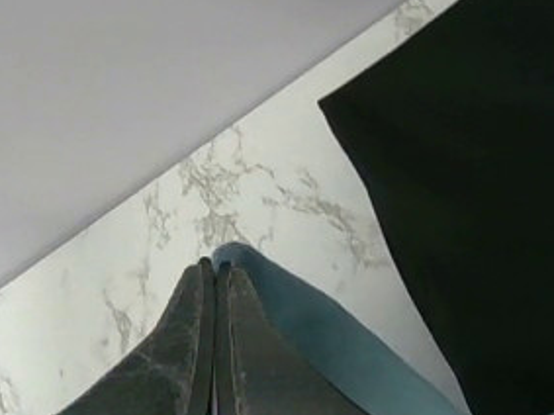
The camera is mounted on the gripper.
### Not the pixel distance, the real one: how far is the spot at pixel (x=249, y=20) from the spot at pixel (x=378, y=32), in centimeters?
7.0 centimeters

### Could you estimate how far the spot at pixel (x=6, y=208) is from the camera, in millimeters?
504 millimeters

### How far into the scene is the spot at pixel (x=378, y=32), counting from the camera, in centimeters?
40.3 centimeters

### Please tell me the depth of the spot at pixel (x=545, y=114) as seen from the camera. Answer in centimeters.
31.5 centimeters

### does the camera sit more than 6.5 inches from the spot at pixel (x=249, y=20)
Yes

